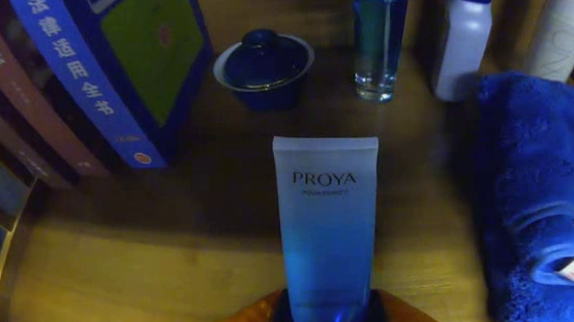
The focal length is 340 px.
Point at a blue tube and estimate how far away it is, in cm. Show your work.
Pixel: (331, 266)
Edges: (284, 263), (371, 263)
Size in pixels = 371 − 284 = 87 px
True size ≈ 2.8 cm
Depth = focal length × true size / size in pixels = 340 × 2.8 / 87 = 10.9 cm
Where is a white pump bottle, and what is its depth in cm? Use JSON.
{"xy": [566, 22], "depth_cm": 17.6}
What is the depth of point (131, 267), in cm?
17.7
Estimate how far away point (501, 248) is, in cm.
15.2
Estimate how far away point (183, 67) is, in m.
0.25
